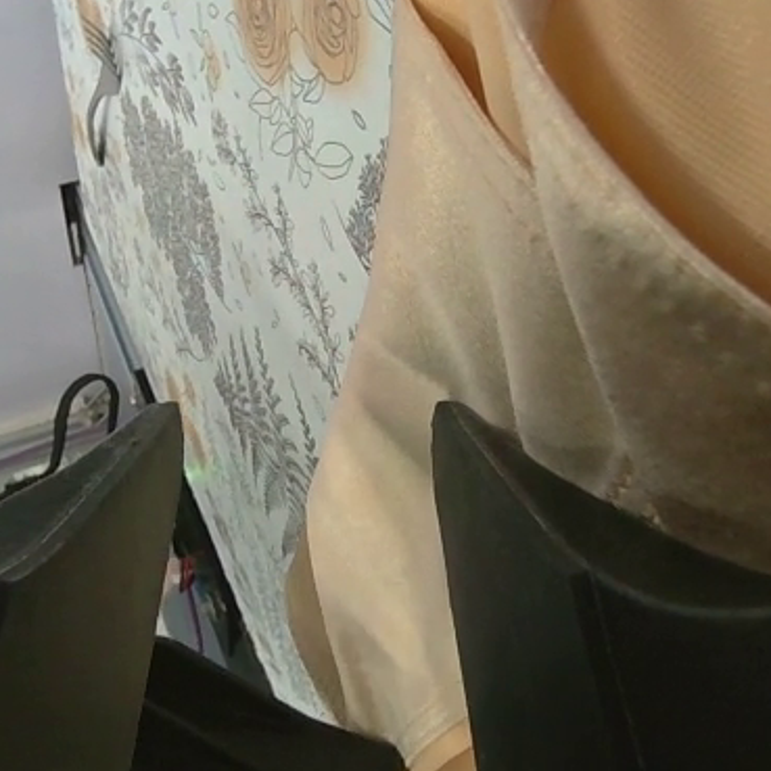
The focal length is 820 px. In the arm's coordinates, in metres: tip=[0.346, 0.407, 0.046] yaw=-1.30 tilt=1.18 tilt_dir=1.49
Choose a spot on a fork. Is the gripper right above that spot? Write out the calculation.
Fork: at (111, 78)
Where the gripper would land: (414, 392)
Offset right in the image ≈ -0.298 m
Offset up in the image ≈ -0.014 m (as if seen from straight overhead; perspective puts the point's pixel above the landing spot)
Image right, in the arm's axes = (cos(yaw), sin(yaw)) = (cos(-1.30), sin(-1.30)) = (0.267, -0.964)
Image up, in the arm's axes = (-sin(yaw), cos(yaw)) = (0.964, 0.267)
Move = offset right × image right + offset up × image up = -0.298 × (0.267, -0.964) + (-0.014) × (0.964, 0.267) = (-0.093, 0.284) m
Target = tip + move = (0.346, 0.407) + (-0.093, 0.284) = (0.253, 0.691) m
Length of the move = √((-0.093)² + 0.284²) = 0.299 m
Lined up (within 0.02 m)? 0.299 ≥ 0.02, so no
